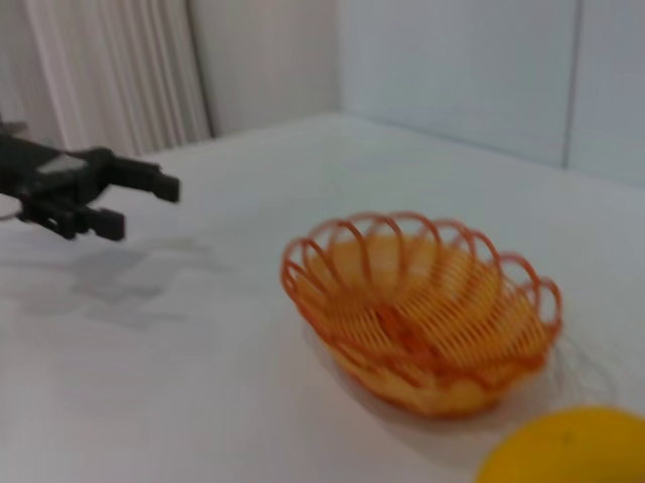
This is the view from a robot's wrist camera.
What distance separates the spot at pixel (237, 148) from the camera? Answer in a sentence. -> From the viewpoint of this photo, the spot at pixel (237, 148) is 85.8 cm away.
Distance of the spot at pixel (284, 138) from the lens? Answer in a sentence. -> In this image, the depth of the spot at pixel (284, 138) is roughly 88.6 cm.
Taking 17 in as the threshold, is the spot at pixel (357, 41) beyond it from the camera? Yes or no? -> yes
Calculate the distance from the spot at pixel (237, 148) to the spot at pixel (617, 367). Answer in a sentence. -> In the real scene, the spot at pixel (237, 148) and the spot at pixel (617, 367) are separated by 60.7 cm, point to point.
